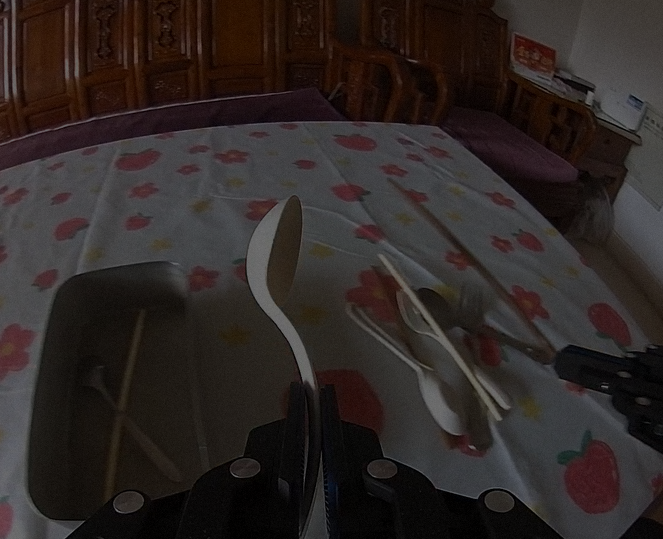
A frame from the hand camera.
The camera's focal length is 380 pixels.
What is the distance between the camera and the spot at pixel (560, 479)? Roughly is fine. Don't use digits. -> Two hundred thirty-nine millimetres
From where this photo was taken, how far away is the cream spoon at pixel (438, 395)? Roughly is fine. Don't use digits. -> Two hundred seventy-three millimetres
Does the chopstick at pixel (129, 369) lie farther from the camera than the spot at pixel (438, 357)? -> No
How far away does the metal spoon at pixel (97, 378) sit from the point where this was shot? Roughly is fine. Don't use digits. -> Two hundred fifty-three millimetres
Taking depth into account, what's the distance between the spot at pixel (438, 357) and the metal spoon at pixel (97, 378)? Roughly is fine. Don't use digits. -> Two hundred ninety-seven millimetres
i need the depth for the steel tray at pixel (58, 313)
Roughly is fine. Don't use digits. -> Two hundred fifty-one millimetres
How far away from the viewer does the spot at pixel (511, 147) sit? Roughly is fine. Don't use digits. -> One thousand fifty-nine millimetres
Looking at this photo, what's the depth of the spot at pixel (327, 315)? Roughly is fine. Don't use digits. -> Three hundred forty-eight millimetres
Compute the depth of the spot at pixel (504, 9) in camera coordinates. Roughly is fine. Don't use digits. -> One thousand three hundred four millimetres
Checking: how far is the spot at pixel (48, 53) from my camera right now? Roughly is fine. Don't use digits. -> Eight hundred seventy-three millimetres
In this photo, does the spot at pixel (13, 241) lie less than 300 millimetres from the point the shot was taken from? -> No
